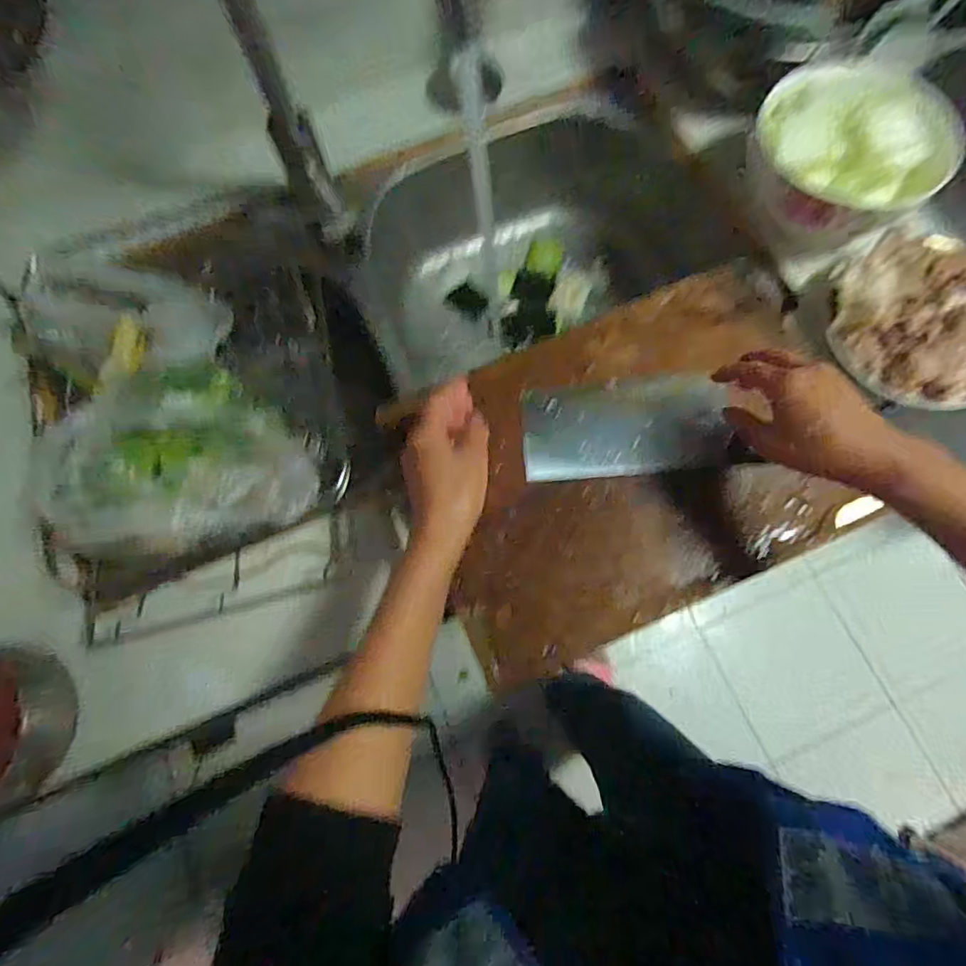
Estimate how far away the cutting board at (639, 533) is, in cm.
47.8
